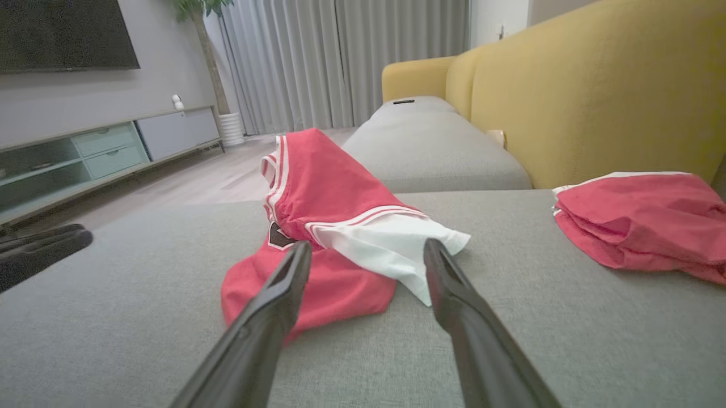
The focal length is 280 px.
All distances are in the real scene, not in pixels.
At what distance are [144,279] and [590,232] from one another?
498mm

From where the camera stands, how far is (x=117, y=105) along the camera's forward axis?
7.516 feet

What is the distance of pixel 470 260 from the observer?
0.931 ft

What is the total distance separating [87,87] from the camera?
2.044 meters

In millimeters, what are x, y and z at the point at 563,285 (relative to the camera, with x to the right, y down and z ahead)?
(177, 52, 243)

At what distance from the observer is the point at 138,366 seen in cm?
22.3

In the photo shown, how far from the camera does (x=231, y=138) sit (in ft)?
10.968

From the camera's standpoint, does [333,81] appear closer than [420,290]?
No

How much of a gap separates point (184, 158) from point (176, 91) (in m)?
0.694

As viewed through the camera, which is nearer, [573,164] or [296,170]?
[296,170]

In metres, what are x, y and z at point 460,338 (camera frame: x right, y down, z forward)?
(0.026, 0.030, 0.075)

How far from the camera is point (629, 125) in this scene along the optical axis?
1.634ft

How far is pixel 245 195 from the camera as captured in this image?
5.703 feet

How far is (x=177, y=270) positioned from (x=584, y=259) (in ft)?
1.453

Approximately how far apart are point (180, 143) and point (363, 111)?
2.245 m

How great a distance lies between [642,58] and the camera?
0.451 m

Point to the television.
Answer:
(62, 34)

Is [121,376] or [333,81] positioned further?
[333,81]
